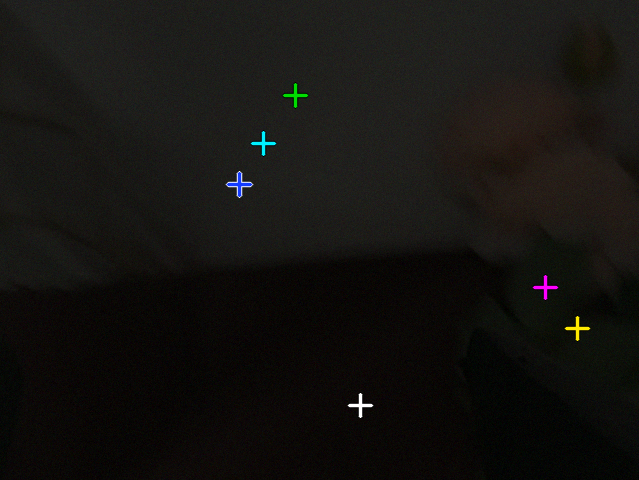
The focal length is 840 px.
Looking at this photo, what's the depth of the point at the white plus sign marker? about 0.389 meters
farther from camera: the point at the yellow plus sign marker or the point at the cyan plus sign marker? the point at the cyan plus sign marker
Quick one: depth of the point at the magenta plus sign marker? about 0.362 meters
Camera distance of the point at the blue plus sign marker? about 0.445 meters
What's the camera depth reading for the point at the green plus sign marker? about 0.457 meters
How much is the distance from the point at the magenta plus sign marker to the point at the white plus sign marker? about 0.098 meters
